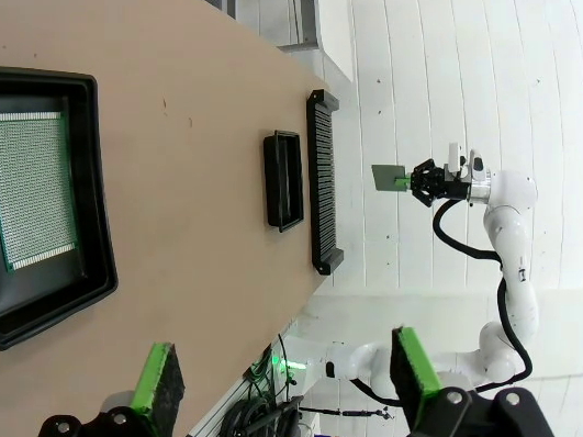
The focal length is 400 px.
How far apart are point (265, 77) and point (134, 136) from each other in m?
0.397

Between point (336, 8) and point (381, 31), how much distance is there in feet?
2.486

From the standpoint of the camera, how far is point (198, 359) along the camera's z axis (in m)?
0.505

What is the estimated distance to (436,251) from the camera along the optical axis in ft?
6.798

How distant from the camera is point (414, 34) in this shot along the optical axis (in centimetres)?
197.9

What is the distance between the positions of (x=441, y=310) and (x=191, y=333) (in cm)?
187.8

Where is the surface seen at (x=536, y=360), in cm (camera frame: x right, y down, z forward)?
(142.5, 82.7, 190.8)

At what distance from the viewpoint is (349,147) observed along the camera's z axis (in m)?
2.167

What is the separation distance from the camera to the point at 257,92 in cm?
69.7

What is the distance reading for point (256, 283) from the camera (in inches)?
27.38

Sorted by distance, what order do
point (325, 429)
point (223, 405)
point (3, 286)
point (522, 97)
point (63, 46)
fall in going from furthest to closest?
1. point (325, 429)
2. point (522, 97)
3. point (223, 405)
4. point (63, 46)
5. point (3, 286)

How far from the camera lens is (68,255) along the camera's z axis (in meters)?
0.307

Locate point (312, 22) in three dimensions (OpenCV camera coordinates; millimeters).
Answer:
(67, -641, 1194)

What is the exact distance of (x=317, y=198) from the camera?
100.8 centimetres

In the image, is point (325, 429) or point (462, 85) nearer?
point (462, 85)

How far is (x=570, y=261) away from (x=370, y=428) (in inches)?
62.13

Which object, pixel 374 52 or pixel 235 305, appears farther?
pixel 374 52

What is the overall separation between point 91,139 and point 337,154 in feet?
6.444

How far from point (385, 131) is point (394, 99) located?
18.5cm

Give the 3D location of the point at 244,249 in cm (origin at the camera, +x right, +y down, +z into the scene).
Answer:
(-7.8, 5.1, 65.1)

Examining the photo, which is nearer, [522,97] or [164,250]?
[164,250]

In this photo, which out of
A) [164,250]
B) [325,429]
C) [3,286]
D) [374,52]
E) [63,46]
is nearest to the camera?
[3,286]

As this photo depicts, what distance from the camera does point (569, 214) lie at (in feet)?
5.900
